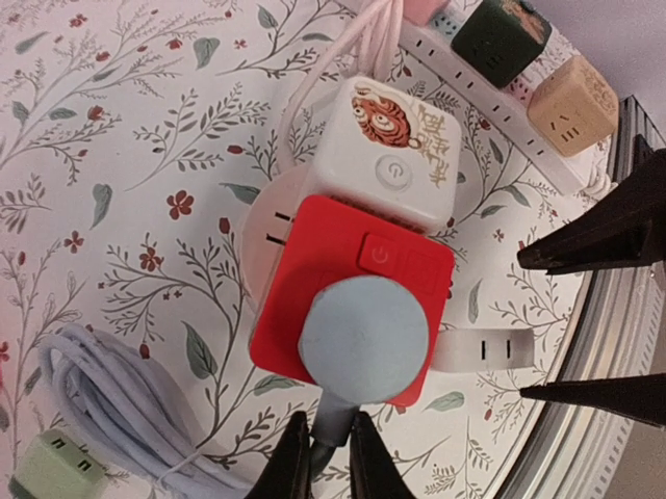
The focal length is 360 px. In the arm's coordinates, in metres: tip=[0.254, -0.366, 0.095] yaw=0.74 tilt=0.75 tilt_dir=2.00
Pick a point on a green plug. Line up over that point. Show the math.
Green plug: at (68, 467)
Where the gripper would land: (330, 428)
Gap right in the picture ≈ -0.113 m
Gap up in the picture ≈ -0.048 m
Picture right, in the arm's axes = (cos(yaw), sin(yaw)) = (cos(0.74), sin(0.74)) = (0.738, 0.674)
Picture up, in the arm's axes = (-sin(yaw), cos(yaw)) = (-0.674, 0.738)
Move = gap right · picture right + gap up · picture up = -0.113 · (0.738, 0.674) + (-0.048) · (-0.674, 0.738) = (-0.051, -0.112) m
New position = tip + move = (0.254, -0.366) + (-0.051, -0.112) = (0.203, -0.478) m
Length of the move = √((-0.051)² + (-0.112)²) = 0.123 m
Lined up to begin with (within 0.02 m)? 0.123 ≥ 0.02, so no
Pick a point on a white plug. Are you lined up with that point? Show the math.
White plug: at (463, 350)
Where the gripper would land: (330, 428)
Gap right in the picture ≈ 0.051 m
Gap up in the picture ≈ 0.021 m
Picture right, in the arm's axes = (cos(yaw), sin(yaw)) = (cos(0.74), sin(0.74)) = (0.738, 0.674)
Picture up, in the arm's axes = (-sin(yaw), cos(yaw)) = (-0.674, 0.738)
Move = gap right · picture right + gap up · picture up = 0.051 · (0.738, 0.674) + 0.021 · (-0.674, 0.738) = (0.023, 0.050) m
New position = tip + move = (0.254, -0.366) + (0.023, 0.050) = (0.277, -0.316) m
Length of the move = √(0.023² + 0.050²) = 0.055 m
Lined up (within 0.02 m)? 0.055 ≥ 0.02, so no
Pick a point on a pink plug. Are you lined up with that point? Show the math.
Pink plug: at (419, 12)
Where the gripper would land: (330, 428)
Gap right in the picture ≈ 0.088 m
Gap up in the picture ≈ 0.270 m
Picture right, in the arm's axes = (cos(yaw), sin(yaw)) = (cos(0.74), sin(0.74)) = (0.738, 0.674)
Picture up, in the arm's axes = (-sin(yaw), cos(yaw)) = (-0.674, 0.738)
Move = gap right · picture right + gap up · picture up = 0.088 · (0.738, 0.674) + 0.270 · (-0.674, 0.738) = (-0.117, 0.259) m
New position = tip + move = (0.254, -0.366) + (-0.117, 0.259) = (0.137, -0.107) m
Length of the move = √((-0.117)² + 0.259²) = 0.284 m
Lined up (within 0.02 m)? 0.284 ≥ 0.02, so no
